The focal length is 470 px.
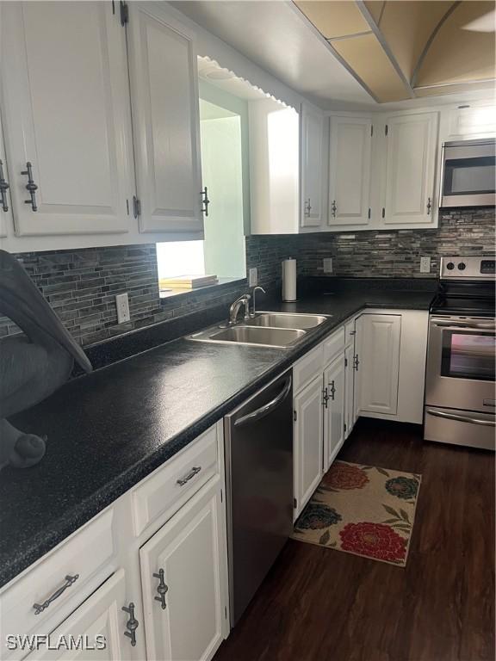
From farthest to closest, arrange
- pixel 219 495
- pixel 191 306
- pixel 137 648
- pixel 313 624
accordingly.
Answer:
pixel 191 306, pixel 313 624, pixel 219 495, pixel 137 648

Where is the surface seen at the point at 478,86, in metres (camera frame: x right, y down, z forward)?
(1.36, -1.44, 2.75)

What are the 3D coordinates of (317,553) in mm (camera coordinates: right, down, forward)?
(308, 993, 2068)

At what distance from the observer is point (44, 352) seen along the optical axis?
1.02 metres

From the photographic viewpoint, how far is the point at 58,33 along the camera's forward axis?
1.16 metres

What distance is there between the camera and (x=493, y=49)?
7.48ft

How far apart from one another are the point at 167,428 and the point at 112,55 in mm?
1065

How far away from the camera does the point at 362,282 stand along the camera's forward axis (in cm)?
371

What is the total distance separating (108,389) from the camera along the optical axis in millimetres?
1539

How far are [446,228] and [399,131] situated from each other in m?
0.77

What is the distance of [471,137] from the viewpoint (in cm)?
304

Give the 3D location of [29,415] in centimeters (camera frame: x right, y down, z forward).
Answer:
(-63, 25, 135)

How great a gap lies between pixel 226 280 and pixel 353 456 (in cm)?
137

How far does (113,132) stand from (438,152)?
2.52 m

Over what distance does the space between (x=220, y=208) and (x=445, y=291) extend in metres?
1.78

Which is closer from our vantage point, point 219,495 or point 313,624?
point 219,495

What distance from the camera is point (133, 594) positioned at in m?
1.08

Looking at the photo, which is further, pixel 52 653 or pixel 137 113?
pixel 137 113

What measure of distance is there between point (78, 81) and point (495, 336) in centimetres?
257

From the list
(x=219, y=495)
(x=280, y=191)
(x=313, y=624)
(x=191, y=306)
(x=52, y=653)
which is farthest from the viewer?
(x=280, y=191)

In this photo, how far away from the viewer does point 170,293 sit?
2.29 metres

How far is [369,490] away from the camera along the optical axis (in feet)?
8.34
